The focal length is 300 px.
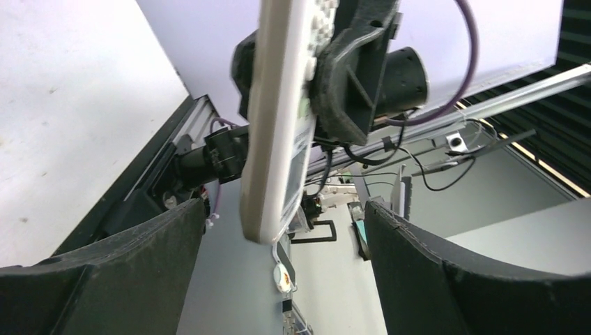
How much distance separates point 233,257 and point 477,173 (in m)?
3.380

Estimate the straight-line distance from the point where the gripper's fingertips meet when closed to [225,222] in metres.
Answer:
0.514

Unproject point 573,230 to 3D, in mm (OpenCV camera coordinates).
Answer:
(2334, 495, 2489)

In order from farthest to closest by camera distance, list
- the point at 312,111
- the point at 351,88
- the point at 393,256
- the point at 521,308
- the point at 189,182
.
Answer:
1. the point at 189,182
2. the point at 351,88
3. the point at 312,111
4. the point at 393,256
5. the point at 521,308

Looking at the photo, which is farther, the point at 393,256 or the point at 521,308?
the point at 393,256

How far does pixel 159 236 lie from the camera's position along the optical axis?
0.099 meters

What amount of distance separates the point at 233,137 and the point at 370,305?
2229mm

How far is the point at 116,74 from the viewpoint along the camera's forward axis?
17.68 inches

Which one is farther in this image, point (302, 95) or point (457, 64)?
point (457, 64)

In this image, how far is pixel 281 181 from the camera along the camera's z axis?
113 millimetres

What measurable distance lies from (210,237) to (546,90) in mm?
862

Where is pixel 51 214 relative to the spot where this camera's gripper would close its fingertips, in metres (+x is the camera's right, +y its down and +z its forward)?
(-0.225, 0.024, 0.134)

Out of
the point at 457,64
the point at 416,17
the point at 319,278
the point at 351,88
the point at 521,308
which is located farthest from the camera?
the point at 319,278

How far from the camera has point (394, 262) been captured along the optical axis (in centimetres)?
10.2

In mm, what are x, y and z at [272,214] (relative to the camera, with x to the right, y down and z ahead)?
(-8, 17, 117)

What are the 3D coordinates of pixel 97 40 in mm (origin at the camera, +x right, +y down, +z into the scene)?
(-286, -190, 433)

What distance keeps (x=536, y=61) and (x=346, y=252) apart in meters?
2.093

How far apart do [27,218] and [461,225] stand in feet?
10.424

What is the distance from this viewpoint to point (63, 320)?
0.197 feet

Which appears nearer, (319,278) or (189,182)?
(189,182)

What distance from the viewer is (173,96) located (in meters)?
0.602

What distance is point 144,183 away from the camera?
0.431 metres

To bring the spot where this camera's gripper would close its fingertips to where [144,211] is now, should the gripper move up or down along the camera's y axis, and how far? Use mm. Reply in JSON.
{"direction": "down", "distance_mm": 38}

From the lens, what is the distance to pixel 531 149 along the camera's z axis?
3160 mm

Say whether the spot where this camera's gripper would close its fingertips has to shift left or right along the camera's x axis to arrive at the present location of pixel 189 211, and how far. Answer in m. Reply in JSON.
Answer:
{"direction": "left", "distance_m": 0.039}

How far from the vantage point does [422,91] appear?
25.5 cm

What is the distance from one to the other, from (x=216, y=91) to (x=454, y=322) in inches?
30.37
